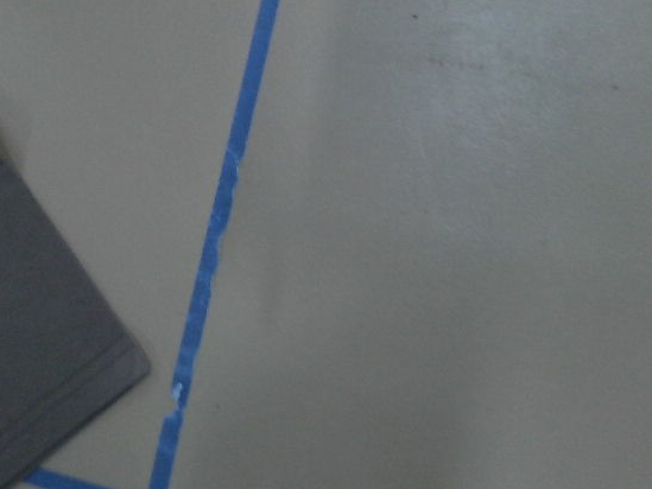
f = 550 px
Query: What is the true 3D distance from the spot at pixel (611, 347) to the spot at pixel (202, 291)? Use a full sentence.
Result: The spot at pixel (611, 347) and the spot at pixel (202, 291) are 19.2 cm apart.
Query: I'd like the distance from the camera to the spot at pixel (202, 291). Use a full sentence.
Result: The spot at pixel (202, 291) has a depth from the camera of 27.3 cm.
Query: Please tell me the depth of the spot at pixel (345, 61) as seen from the camera. Use a full sentence.
Result: The camera is separated from the spot at pixel (345, 61) by 27.7 cm.
Query: Give me the range from the camera to the spot at pixel (611, 347). Use a full sentence.
Result: The camera sees the spot at pixel (611, 347) at a depth of 24.7 cm.
Query: How far from the camera would you say the spot at pixel (151, 202) is? Use a full sentence.
Result: The spot at pixel (151, 202) is at a depth of 28.2 cm.
Query: 36 cm — is the spot at pixel (545, 189) closer than that to the camera? (Y/N)
Result: Y.
Query: Give me the direct distance from the spot at pixel (194, 30) to the spot at pixel (545, 189). Use a full sentence.
Result: Going straight from the spot at pixel (194, 30) to the spot at pixel (545, 189) covers 19.5 cm.
Query: How far is the spot at pixel (194, 30) from me, looking through this camera? Use a full sentence.
Result: The range from the camera to the spot at pixel (194, 30) is 29.0 cm.
